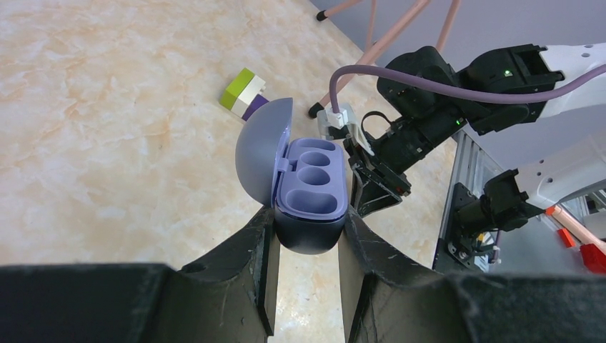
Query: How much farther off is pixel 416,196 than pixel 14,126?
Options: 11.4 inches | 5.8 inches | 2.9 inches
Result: 11.4 inches
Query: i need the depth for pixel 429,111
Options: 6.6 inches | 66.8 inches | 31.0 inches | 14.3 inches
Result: 14.3 inches
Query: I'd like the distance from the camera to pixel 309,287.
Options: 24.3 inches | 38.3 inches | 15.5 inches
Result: 15.5 inches
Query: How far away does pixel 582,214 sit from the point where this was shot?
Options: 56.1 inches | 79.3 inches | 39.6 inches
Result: 39.6 inches
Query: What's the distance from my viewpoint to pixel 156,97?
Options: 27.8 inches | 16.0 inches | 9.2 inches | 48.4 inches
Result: 16.0 inches
